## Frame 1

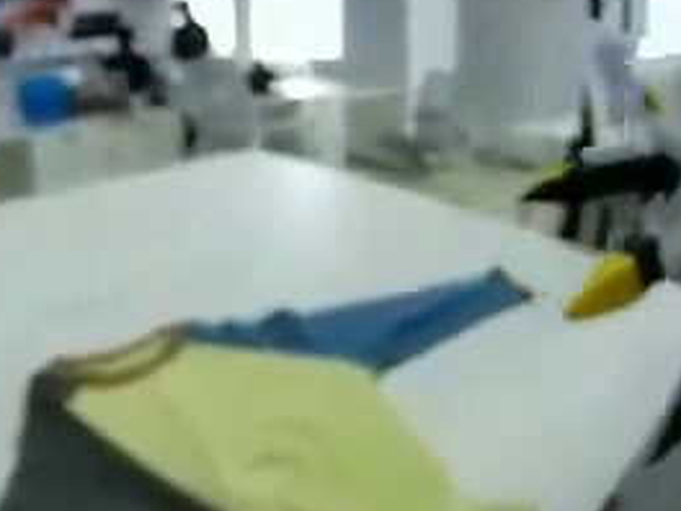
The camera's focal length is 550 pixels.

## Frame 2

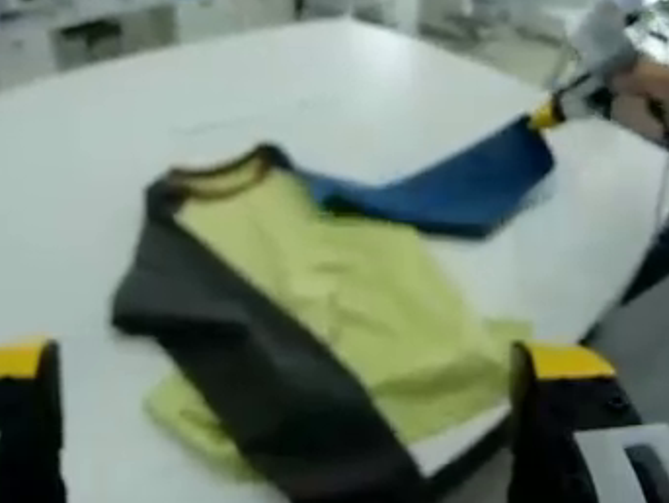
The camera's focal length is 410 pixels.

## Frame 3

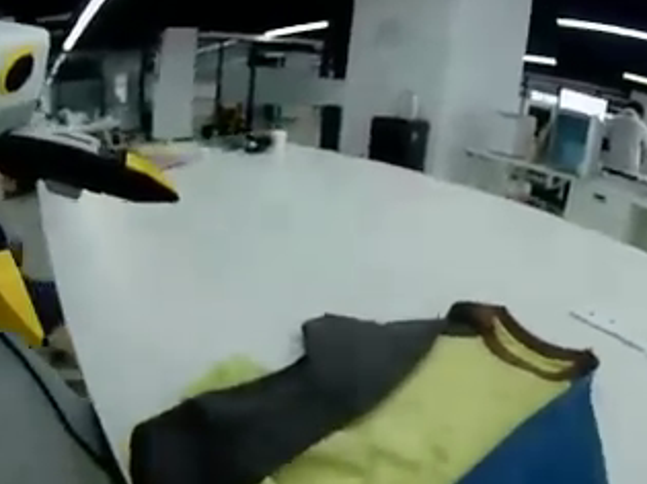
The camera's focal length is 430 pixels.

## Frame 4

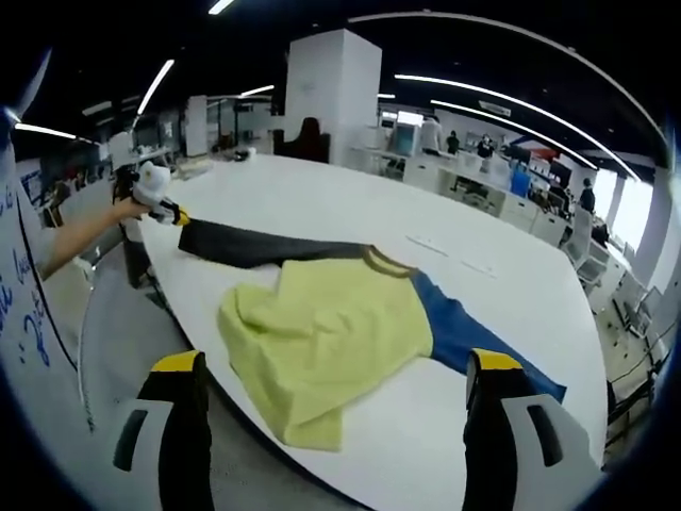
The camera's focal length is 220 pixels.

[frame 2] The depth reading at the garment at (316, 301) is 36 cm.
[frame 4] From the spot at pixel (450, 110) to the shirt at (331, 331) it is 686 cm.
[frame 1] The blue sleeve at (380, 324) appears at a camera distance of 60 cm.
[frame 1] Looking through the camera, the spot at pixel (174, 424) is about 41 cm away.
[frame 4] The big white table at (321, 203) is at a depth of 80 cm.
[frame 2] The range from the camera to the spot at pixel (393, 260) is 40 cm.
